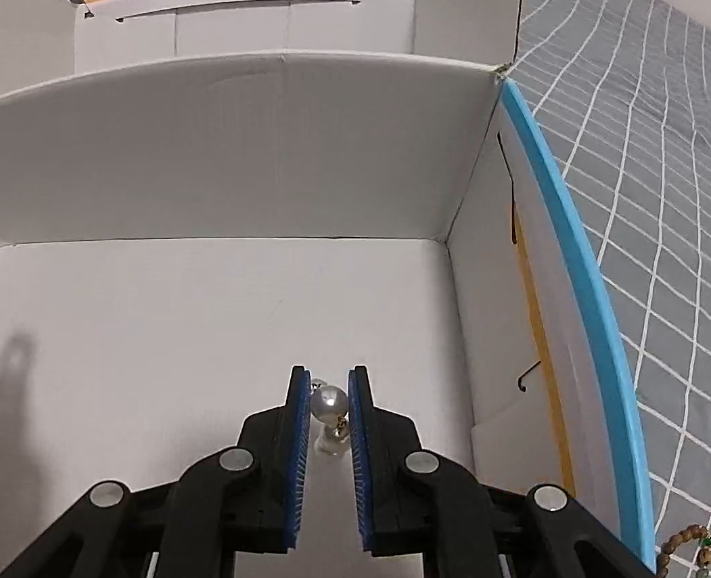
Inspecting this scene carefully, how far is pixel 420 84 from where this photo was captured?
6.19 inches

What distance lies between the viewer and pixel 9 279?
214 millimetres

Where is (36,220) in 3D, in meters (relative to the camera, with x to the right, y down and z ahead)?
(-0.206, -0.044, 0.210)

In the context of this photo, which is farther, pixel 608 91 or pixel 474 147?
pixel 608 91

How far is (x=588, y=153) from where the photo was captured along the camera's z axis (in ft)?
1.072

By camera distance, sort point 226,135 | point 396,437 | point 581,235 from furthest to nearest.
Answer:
1. point 226,135
2. point 581,235
3. point 396,437

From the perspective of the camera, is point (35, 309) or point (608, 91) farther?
point (608, 91)

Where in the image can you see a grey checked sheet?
(694,141)

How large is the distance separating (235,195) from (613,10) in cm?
84.6

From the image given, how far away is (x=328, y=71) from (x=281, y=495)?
5.92 inches

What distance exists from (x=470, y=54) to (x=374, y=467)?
0.206 metres

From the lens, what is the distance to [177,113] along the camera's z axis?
0.162 metres

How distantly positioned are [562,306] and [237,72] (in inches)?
5.82

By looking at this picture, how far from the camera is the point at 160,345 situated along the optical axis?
0.205 meters

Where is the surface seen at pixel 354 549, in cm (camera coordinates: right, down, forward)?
(0.1, 11.7, 16.2)

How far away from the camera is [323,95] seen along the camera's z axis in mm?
162

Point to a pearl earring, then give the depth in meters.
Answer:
(329, 403), 0.114 meters

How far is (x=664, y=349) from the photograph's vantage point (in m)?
0.221

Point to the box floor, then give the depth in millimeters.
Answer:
(187, 324), 212 millimeters

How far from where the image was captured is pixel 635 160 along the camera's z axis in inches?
13.23
